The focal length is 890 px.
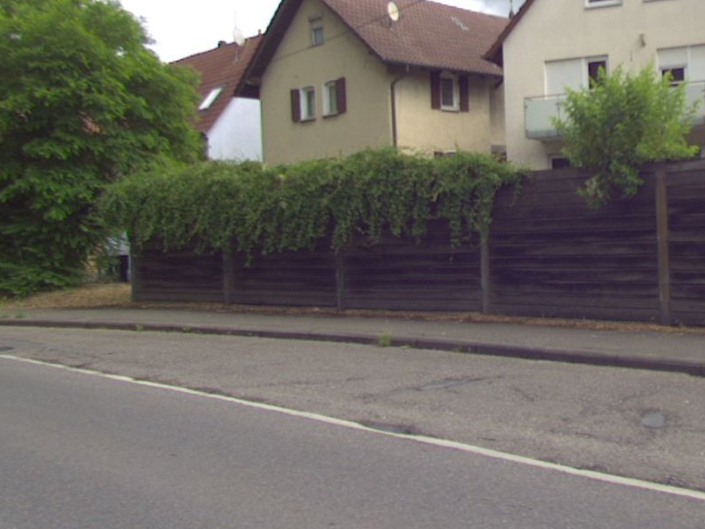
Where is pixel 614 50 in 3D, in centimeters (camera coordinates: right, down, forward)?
(733, -586, 2409)

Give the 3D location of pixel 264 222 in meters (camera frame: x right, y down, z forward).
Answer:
(-1.49, -0.72, 16.42)

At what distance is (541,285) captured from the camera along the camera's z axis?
12087 mm

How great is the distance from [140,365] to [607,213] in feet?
20.0

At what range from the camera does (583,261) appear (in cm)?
1154

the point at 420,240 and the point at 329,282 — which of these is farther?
the point at 329,282

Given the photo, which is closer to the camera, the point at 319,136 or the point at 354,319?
the point at 354,319

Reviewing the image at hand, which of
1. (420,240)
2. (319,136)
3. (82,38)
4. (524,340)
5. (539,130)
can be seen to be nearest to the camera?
(524,340)

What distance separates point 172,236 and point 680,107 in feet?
34.5

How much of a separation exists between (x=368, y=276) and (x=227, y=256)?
351 centimetres

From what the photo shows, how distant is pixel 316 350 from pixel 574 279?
11.4ft

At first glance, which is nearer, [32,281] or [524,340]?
[524,340]

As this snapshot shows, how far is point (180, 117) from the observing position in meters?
21.1

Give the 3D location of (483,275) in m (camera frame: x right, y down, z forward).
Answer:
(1.91, 0.17, 12.89)

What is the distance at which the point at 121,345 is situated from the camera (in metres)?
13.9

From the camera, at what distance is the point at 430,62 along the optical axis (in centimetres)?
2941

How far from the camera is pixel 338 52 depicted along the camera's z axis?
3059 centimetres

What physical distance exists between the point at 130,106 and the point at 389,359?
11.5m

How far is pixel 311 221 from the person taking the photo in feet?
48.8

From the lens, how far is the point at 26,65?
19495mm

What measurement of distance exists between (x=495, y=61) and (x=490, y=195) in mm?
14886

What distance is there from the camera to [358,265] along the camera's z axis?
1475 centimetres

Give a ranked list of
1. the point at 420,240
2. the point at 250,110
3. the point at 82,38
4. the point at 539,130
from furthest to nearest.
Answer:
the point at 250,110
the point at 539,130
the point at 82,38
the point at 420,240
